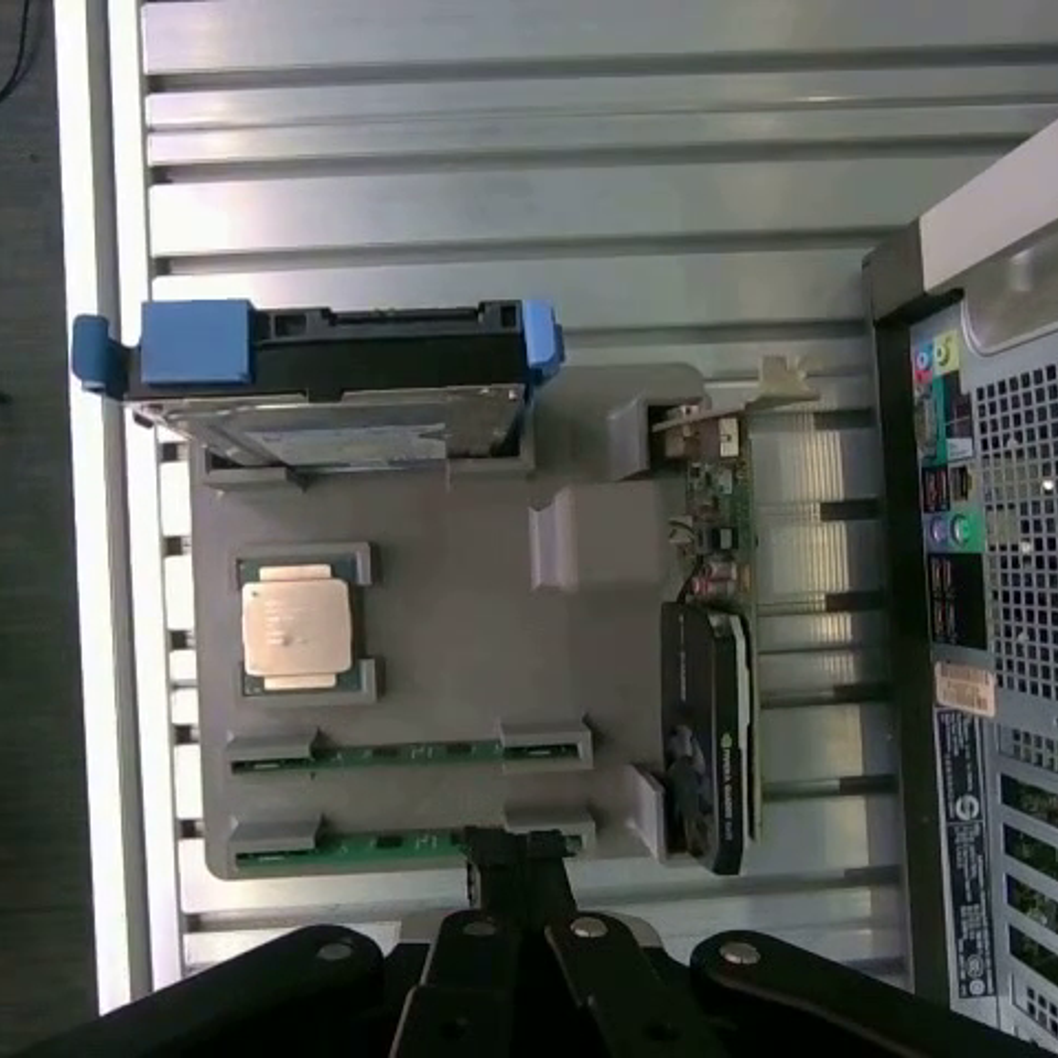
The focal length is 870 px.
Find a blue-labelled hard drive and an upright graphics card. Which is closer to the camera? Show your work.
Blue-labelled hard drive: pixel (320, 375), depth ≈ 21.5 cm
Upright graphics card: pixel (710, 664), depth ≈ 29.2 cm
Depths: 21.5 < 29.2
Answer: blue-labelled hard drive
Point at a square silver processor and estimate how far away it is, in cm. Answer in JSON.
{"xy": [296, 622], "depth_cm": 34.6}
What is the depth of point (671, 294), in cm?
37.6
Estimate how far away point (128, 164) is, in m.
0.37
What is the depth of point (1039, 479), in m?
0.29
